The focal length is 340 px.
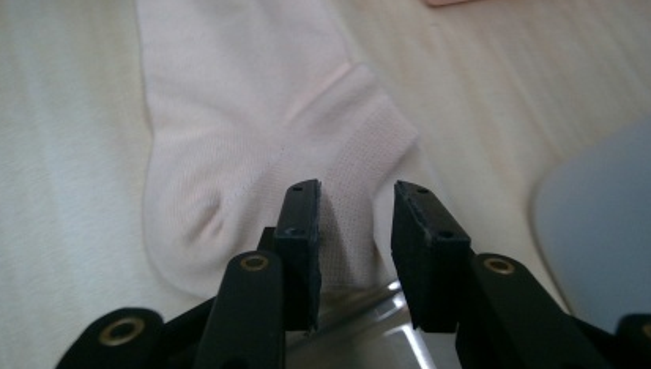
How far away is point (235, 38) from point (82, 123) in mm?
62

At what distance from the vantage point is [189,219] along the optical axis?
108mm

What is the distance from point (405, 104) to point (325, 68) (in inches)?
1.41

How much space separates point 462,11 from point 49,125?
0.580ft

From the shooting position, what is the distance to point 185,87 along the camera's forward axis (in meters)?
0.123

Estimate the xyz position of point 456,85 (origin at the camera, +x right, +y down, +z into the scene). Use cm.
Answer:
(5.7, -4.3, 14.8)

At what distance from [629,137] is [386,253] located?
14.1cm

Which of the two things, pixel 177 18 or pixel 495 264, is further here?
pixel 177 18

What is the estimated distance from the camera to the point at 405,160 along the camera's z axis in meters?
0.126

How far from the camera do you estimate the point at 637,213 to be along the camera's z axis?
140 millimetres

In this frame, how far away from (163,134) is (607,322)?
0.167 meters

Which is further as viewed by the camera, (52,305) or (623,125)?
(623,125)

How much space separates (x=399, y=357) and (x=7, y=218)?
0.123 metres

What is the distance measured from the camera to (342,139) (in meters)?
0.116

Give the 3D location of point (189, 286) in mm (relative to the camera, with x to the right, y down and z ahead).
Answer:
(-40, 30, 102)

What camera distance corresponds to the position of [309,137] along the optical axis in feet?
0.410

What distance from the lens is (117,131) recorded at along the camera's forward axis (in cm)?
11.3

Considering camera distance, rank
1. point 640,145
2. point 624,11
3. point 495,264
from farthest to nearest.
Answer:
point 624,11
point 640,145
point 495,264

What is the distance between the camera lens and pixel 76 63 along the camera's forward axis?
0.387 feet

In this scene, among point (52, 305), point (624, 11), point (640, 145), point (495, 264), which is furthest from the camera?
point (624, 11)

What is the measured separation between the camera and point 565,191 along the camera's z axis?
0.137 meters

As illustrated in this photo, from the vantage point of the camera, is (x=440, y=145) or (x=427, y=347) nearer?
(x=427, y=347)

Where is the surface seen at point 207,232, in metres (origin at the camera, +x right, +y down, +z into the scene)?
(-0.037, 0.015, 0.108)
